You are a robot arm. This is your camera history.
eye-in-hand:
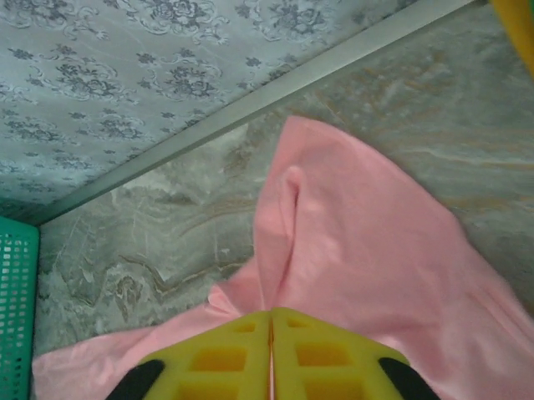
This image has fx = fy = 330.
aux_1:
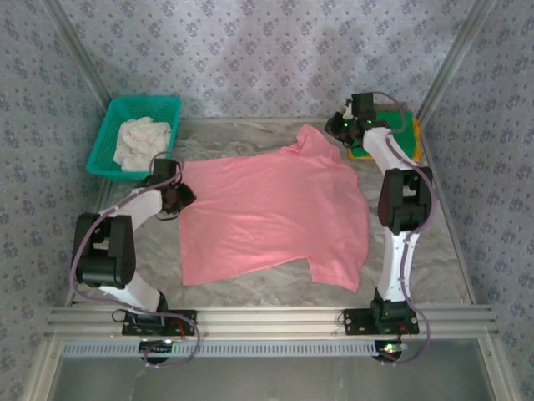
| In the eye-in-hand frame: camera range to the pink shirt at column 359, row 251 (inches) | 8.5 |
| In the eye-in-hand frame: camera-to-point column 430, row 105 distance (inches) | 7.9 |
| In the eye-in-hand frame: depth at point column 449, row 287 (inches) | 7.1 |
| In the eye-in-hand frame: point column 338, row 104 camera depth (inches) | 9.4 |
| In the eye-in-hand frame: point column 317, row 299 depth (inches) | 8.9 |
